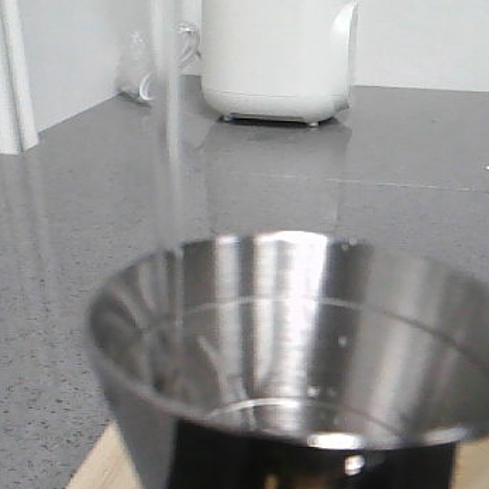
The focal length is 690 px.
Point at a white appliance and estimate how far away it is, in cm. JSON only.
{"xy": [276, 55], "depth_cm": 89.5}
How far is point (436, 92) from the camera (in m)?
1.212
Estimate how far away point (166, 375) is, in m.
0.086
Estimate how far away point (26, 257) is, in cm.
53.4
